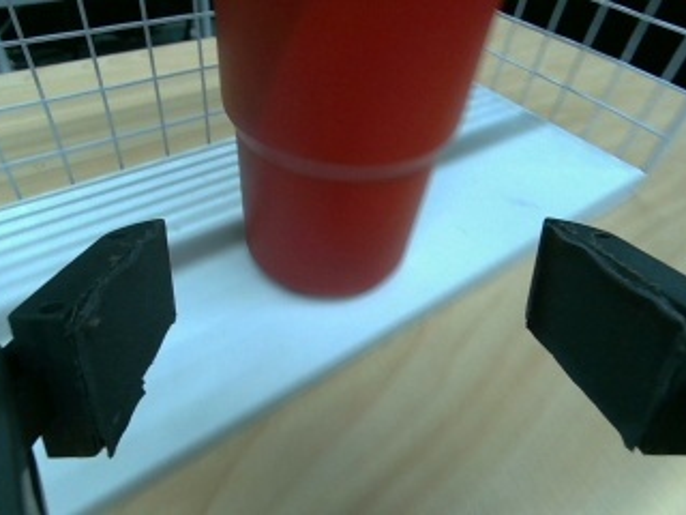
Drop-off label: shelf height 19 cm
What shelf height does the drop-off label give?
The label gives a shelf height of 19 cm.
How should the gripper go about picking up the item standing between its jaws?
It should close gently and evenly around the sides, then lift straight up so the item doesn't tip.
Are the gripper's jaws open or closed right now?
The jaws are open, with a wide gap between them.
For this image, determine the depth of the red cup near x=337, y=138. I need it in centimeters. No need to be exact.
14
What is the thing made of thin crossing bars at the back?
It is a light-coloured wire grid, like the side of a rack or basket.
